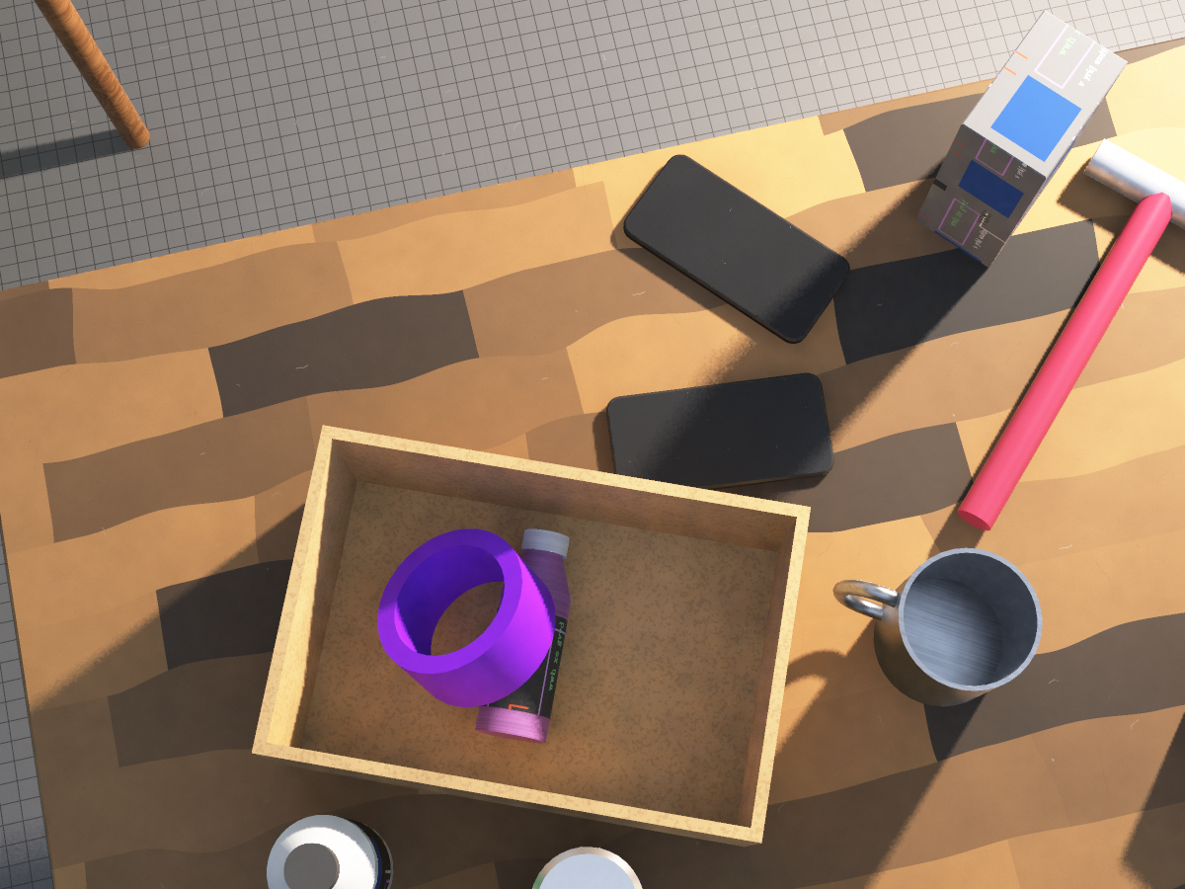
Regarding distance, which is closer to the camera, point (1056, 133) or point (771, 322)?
point (1056, 133)

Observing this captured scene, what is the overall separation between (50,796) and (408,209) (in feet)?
1.508

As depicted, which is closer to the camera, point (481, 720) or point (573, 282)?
point (481, 720)

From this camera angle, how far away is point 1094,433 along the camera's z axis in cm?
119.0

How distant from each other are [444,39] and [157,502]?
89.2 cm

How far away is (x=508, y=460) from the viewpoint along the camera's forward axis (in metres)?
1.063

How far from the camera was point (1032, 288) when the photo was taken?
1215mm

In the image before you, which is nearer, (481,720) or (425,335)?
(481,720)

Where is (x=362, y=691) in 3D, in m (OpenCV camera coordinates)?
(-0.150, 0.162, 1.146)

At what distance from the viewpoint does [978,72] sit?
1908mm

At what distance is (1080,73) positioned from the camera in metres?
1.079

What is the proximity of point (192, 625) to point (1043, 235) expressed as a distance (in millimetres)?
640

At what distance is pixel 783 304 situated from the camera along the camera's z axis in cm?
120.4

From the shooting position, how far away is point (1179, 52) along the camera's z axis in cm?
125.7

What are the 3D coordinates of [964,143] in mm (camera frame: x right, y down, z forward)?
(231, -187, 1090)

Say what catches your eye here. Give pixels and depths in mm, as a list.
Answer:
- box (1018, 136): 1069 mm

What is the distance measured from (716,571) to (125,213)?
97.1 centimetres

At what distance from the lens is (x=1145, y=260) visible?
120.0 centimetres
